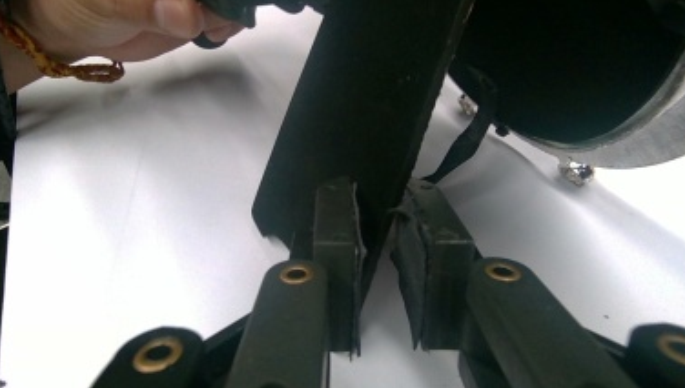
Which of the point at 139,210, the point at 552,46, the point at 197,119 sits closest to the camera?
the point at 552,46

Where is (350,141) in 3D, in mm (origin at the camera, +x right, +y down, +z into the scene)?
(2, -13, 99)

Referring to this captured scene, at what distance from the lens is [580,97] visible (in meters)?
0.12

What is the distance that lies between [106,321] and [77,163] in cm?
10.6

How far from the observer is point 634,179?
0.16 metres

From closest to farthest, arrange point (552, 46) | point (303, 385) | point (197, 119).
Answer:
point (303, 385) → point (552, 46) → point (197, 119)

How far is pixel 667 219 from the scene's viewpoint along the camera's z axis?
0.475ft

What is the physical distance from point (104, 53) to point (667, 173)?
27.2 cm

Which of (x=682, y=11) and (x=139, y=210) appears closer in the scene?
(x=682, y=11)

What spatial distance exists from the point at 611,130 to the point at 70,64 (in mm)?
258

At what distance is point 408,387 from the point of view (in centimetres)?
12.2

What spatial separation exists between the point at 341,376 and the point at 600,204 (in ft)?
0.38

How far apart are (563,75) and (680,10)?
3.7cm

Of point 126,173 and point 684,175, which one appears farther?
point 126,173

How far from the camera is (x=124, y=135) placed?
0.22 meters

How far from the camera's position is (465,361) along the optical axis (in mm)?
74

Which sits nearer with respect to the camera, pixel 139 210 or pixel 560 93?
pixel 560 93

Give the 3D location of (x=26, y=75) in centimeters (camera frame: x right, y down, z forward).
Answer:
(-18.0, -6.7, 22.1)

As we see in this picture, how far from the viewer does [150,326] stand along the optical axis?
146 mm

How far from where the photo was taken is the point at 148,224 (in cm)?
17.8

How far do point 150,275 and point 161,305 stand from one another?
1.6 cm

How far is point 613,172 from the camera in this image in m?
0.16

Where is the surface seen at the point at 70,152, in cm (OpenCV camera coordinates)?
(-15.3, -2.4, 22.0)
